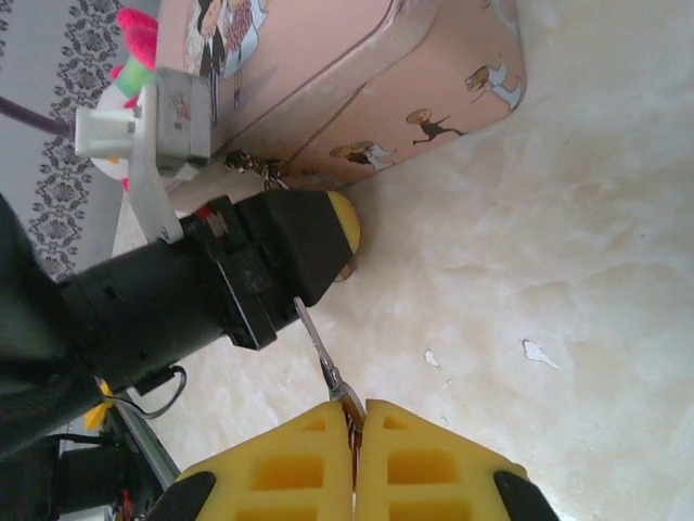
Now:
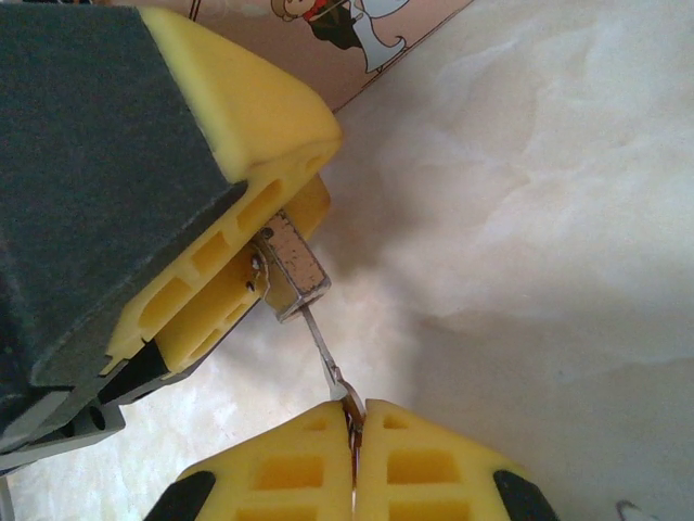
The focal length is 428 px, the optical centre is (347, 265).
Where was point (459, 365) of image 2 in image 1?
[460, 290]
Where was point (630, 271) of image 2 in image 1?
[533, 248]
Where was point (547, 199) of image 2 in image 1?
[503, 213]
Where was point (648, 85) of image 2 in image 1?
[547, 165]
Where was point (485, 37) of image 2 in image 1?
[480, 125]
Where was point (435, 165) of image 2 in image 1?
[452, 190]
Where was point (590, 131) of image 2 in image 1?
[523, 183]
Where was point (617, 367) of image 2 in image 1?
[525, 287]
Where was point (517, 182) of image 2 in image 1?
[491, 204]
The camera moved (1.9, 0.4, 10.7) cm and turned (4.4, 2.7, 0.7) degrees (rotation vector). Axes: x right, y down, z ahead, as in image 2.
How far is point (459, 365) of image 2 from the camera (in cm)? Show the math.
In image 1: (460, 290)
Lens distortion: small
Without the rotation = (460, 290) rotated by (-4.4, -2.7, -0.7) degrees = (440, 321)
Shift in y = 321 - 365 = -44 px
Pixels from centre = 321 - 265 = 56 px
Depth = (focal length * move down - pixels from centre * move ahead) / shift = (428 * 0.4 - 56 * 10.7) / (-44) = (171.2 - 599.2) / (-44) = -428 / (-44) = 9.7 cm
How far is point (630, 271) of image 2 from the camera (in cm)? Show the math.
In image 1: (533, 248)
Lens distortion: small
Without the rotation = (533, 248) rotated by (-4.4, -2.7, -0.7) degrees = (509, 279)
Shift in x = 509 - 630 = -121 px
Pixels from centre = 509 - 347 = 162 px
Depth = (focal length * move right - pixels from centre * move ahead) / shift = (428 * 1.9 - 162 * 10.7) / (-121) = (813.2 - 1733.4) / (-121) = -920.2 / (-121) = 7.6 cm
